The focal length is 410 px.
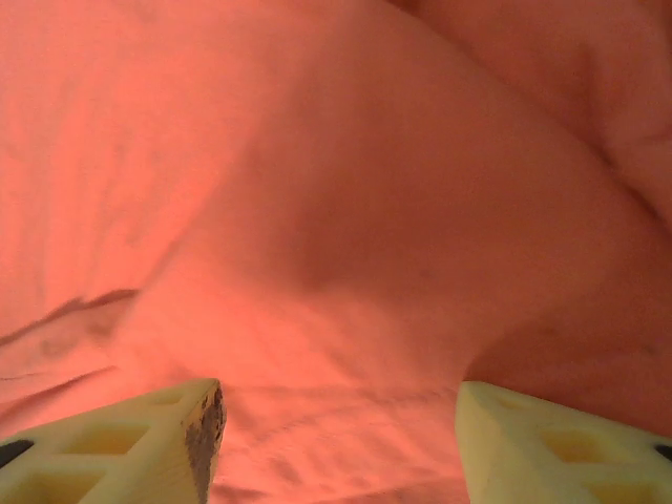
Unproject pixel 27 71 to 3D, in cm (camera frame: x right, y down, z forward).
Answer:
(-14.9, -8.8, 19.9)

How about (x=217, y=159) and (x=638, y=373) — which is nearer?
(x=638, y=373)

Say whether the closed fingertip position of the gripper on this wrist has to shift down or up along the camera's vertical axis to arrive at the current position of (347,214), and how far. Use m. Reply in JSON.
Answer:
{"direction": "up", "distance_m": 0.044}

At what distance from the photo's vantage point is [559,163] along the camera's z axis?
0.086 m

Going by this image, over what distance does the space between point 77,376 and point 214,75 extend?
0.180 meters

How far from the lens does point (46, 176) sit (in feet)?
0.676

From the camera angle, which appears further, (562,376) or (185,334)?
(185,334)

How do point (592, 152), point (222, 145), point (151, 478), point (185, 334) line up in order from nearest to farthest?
point (151, 478), point (592, 152), point (222, 145), point (185, 334)

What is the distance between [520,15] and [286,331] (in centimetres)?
10.5

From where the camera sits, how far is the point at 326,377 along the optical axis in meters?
0.130

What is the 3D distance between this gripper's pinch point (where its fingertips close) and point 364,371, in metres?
0.029

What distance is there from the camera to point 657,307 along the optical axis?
81 millimetres

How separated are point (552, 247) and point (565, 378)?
0.098 feet

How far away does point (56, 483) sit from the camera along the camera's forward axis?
0.197 feet

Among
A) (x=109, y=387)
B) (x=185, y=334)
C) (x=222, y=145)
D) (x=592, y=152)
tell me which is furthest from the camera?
(x=109, y=387)

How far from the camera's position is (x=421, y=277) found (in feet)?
0.352

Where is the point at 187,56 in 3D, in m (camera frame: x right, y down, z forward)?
(-0.050, -0.067, 0.140)

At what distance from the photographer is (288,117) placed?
122mm

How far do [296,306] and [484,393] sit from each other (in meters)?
0.064

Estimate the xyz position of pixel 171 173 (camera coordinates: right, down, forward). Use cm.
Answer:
(-6.1, -2.9, 15.4)

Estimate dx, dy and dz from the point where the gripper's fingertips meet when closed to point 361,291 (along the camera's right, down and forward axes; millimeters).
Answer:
(7, -22, 24)

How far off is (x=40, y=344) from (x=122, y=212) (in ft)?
0.416

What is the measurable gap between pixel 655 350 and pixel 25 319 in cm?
30.2

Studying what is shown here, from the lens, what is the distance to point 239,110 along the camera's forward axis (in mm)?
132

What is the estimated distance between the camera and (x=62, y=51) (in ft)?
0.593

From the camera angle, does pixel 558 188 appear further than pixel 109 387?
No

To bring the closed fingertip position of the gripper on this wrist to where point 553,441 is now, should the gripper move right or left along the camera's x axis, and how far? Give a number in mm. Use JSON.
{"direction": "right", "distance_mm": 37}
